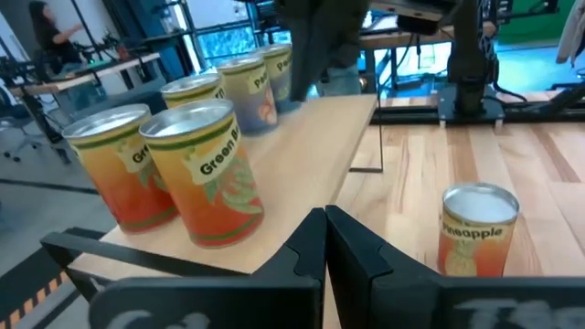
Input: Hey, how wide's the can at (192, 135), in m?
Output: Close to 0.058 m.
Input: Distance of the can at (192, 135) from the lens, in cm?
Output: Somewhere near 18.7 cm.
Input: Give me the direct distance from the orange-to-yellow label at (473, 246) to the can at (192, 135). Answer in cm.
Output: I'd say 28.1 cm.
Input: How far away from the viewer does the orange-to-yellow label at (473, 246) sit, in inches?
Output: Approximately 11.5 in.
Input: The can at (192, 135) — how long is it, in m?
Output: I'd put the can at (192, 135) at 0.111 m.
